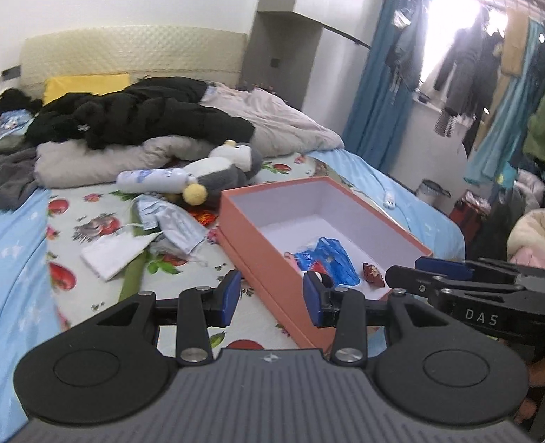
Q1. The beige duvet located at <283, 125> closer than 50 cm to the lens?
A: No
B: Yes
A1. A

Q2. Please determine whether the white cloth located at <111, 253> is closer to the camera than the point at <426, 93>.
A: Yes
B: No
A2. A

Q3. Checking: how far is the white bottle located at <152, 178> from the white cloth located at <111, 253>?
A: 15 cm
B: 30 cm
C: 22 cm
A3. C

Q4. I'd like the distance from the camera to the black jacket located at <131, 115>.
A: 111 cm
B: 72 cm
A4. B

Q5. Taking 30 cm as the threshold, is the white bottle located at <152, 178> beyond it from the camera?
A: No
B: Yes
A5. B

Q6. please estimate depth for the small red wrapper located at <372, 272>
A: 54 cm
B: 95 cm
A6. A

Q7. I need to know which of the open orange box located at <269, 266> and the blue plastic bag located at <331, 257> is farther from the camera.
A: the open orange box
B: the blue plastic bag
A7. B

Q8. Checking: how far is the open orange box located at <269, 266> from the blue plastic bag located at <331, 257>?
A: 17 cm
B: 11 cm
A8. A

